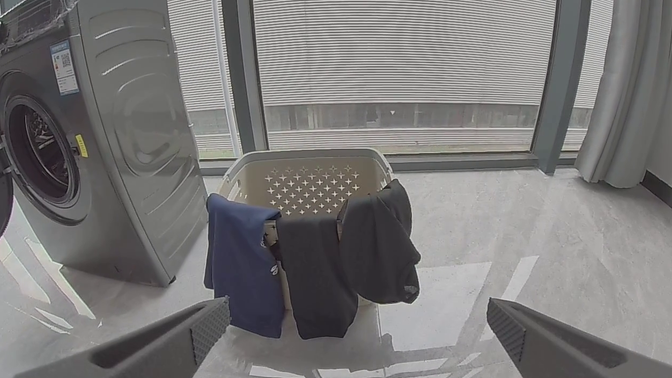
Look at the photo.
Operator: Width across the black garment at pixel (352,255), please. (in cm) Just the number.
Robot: 14
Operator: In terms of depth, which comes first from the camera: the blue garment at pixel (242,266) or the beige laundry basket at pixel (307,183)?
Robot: blue garment
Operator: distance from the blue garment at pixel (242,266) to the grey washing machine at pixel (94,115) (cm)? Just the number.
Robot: 45
